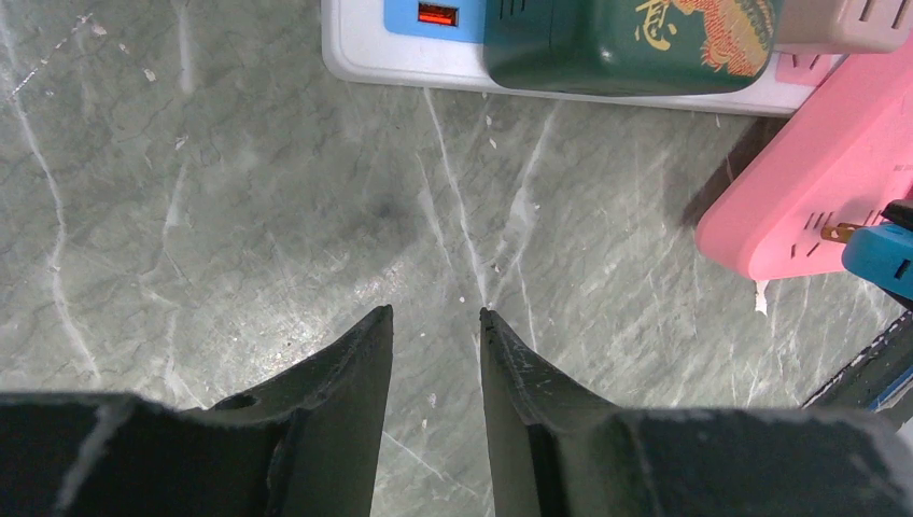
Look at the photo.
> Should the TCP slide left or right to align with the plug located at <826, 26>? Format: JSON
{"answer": "right"}
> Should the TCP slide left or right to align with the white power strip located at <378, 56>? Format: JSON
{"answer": "left"}
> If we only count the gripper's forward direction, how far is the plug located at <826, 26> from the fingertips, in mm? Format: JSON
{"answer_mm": 63}
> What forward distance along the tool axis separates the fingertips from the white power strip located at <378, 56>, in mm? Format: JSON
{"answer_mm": 52}
